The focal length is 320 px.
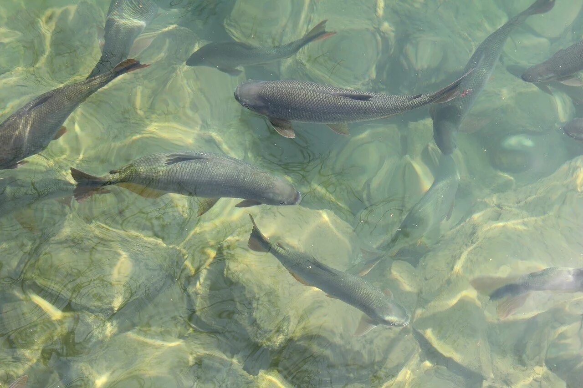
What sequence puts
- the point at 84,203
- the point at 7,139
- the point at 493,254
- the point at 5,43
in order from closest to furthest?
1. the point at 7,139
2. the point at 84,203
3. the point at 5,43
4. the point at 493,254

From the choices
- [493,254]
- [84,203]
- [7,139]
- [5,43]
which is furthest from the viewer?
[493,254]

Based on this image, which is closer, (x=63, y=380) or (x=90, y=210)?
(x=63, y=380)

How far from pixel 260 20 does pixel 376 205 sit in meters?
3.90

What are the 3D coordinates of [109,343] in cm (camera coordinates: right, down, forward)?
(-196, 162, 351)

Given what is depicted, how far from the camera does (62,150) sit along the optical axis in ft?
13.7

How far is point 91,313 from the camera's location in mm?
3416

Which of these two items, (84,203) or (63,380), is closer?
(63,380)

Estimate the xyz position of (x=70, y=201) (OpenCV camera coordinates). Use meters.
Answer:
(-2.65, 0.09, 3.89)

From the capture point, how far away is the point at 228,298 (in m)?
3.89

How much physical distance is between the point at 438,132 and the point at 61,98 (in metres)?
5.52

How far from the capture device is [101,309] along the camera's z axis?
136 inches

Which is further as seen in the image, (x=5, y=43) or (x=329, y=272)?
(x=5, y=43)

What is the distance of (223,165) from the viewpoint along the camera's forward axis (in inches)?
135

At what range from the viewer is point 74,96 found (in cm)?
346

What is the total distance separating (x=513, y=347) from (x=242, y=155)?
17.6 feet

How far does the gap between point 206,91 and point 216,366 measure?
3953 mm

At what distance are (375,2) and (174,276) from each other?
6494 mm

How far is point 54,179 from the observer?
13.0 ft

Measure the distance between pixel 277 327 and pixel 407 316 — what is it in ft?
5.68

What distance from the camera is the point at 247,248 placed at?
4.20m

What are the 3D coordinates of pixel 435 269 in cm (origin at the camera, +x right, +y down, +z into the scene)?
(250, 132, 562)

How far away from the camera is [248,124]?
5227mm
